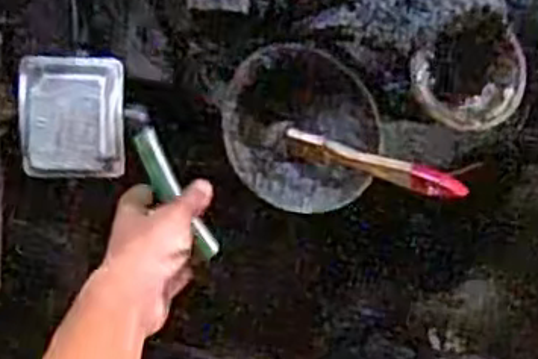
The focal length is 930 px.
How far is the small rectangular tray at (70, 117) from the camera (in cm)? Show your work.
Edge pixels: (70, 56), (70, 178)
Physical size across the view ≈ 8.8 cm
Size in the image = 178 - 56 = 122 px
Distance = focal length × physical size / size in the image = 930 × 8.8 / 122 = 67.1 cm
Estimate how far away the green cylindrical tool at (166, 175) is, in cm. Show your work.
Edge pixels: (125, 108), (209, 262)
Physical size across the view ≈ 13.0 cm
Size in the image = √((209 - 125)² + (262 - 108)²) = 175 px
Distance = focal length × physical size / size in the image = 930 × 13.0 / 175 = 69.1 cm
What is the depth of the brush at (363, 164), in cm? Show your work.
Edge pixels: (281, 136), (468, 195)
Physical size across the view ≈ 14.4 cm
Size in the image = √((468 - 281)² + (195 - 136)²) = 196 px
Distance = focal length × physical size / size in the image = 930 × 14.4 / 196 = 68.3 cm
